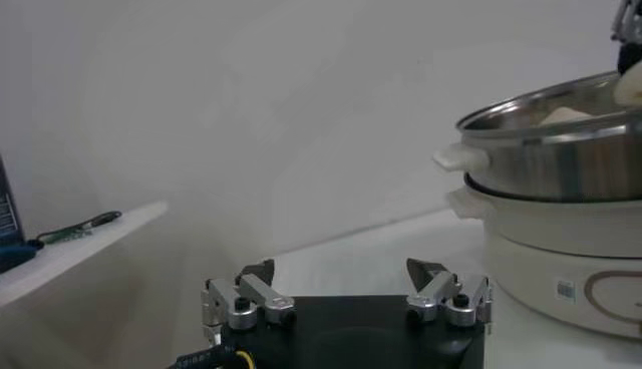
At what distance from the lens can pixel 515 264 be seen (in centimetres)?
37.8

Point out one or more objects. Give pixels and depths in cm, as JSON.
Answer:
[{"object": "steamer", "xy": [562, 150], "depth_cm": 28.5}]

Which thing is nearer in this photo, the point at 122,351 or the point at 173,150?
the point at 173,150

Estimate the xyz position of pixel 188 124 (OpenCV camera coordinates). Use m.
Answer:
(-0.301, -0.138, 0.725)

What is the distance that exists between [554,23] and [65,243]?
0.980m

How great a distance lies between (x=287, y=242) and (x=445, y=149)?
47.1 centimetres

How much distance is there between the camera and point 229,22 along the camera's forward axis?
668mm

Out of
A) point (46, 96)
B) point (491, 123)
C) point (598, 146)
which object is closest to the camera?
point (598, 146)

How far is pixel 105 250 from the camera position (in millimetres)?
812

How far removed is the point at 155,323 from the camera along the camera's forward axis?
0.859 m

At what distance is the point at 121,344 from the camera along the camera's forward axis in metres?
0.881

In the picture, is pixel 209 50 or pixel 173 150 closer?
pixel 209 50

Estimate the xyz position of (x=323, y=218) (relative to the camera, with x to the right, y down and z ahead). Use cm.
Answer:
(-0.2, 7.0, 76.5)

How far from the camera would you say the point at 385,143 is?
0.718 meters

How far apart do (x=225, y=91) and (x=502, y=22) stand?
0.582 metres

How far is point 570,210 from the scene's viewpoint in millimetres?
298

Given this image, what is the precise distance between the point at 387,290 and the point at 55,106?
80.5 centimetres

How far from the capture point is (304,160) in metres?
0.734
